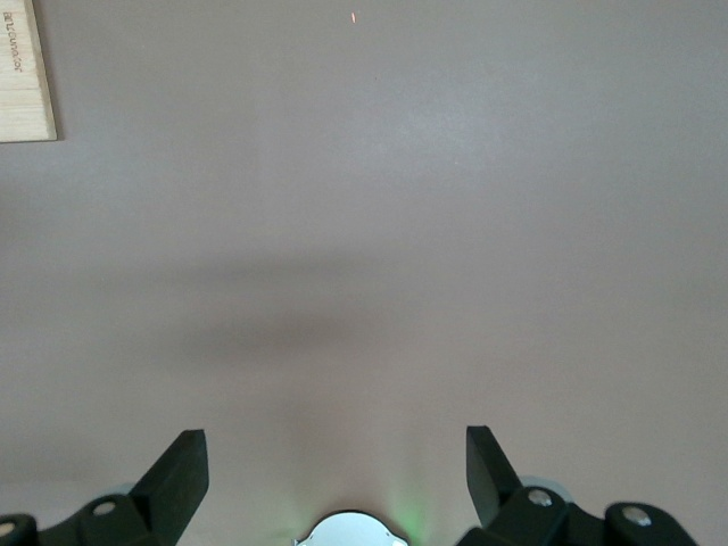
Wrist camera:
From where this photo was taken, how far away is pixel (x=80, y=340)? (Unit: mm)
671
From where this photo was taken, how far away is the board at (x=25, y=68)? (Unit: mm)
582
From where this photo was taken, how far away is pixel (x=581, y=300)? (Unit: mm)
642
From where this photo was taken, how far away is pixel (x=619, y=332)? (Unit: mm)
651
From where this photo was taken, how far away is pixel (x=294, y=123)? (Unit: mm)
600
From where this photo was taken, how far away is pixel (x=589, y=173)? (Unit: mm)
605
